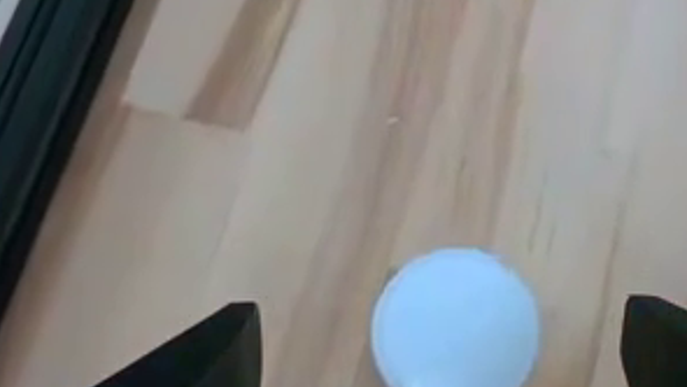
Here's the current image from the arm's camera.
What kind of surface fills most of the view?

It is a light wooden surface with visible grain and darker brown streaks.

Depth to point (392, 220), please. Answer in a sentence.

From the lens, point (392, 220) is about 18.5 cm away.

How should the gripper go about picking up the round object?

Center the open fingers on either side of it, then close them gently around its edges.

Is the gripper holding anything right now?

No, its dark fingers are open and do not appear to be touching anything.

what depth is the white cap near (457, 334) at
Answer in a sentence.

The depth of the white cap near (457, 334) is 11.2 cm.

